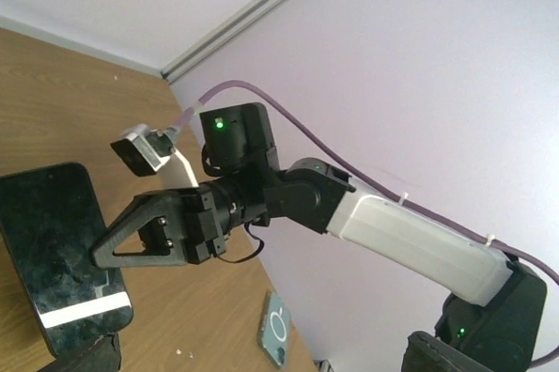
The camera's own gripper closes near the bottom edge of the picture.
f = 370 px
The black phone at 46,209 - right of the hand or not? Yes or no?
no
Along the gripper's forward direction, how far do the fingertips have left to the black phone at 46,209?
approx. 18.2 cm
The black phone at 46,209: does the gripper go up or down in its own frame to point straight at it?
down
